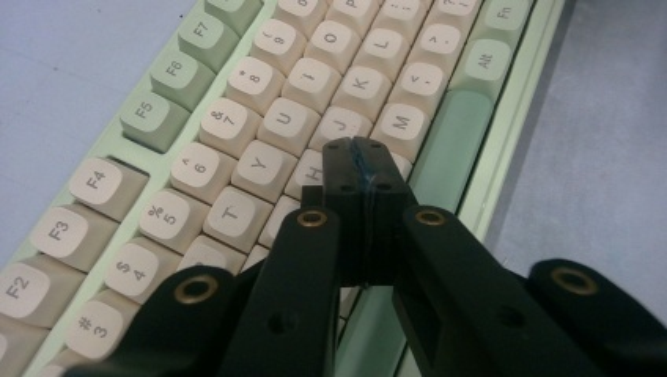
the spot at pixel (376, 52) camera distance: 12.6 centimetres
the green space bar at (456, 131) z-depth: 11.5 centimetres
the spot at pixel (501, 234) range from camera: 12.8 centimetres
